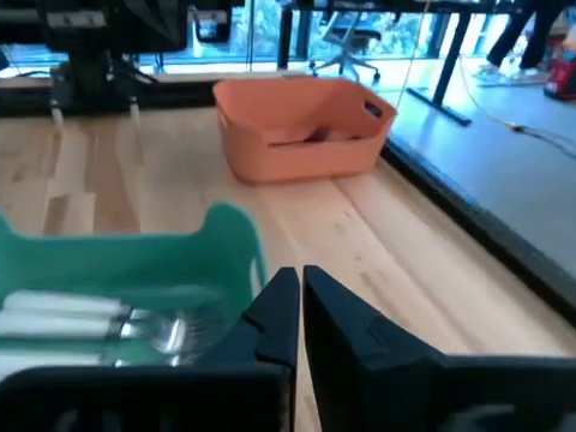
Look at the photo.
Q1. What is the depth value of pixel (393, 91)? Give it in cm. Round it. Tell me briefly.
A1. Along the camera's viewing axis, pixel (393, 91) is 339 cm out.

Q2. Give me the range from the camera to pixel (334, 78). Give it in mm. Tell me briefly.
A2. The distance from the camera to pixel (334, 78) is 547 mm.

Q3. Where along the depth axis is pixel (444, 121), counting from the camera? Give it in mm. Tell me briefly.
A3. Along the camera's viewing axis, pixel (444, 121) is 3089 mm out.

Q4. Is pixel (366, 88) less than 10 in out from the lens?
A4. no

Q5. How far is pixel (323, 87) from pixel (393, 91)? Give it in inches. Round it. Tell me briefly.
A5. The direct distance between pixel (323, 87) and pixel (393, 91) works out to 122 in.

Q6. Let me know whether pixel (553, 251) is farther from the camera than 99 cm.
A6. yes

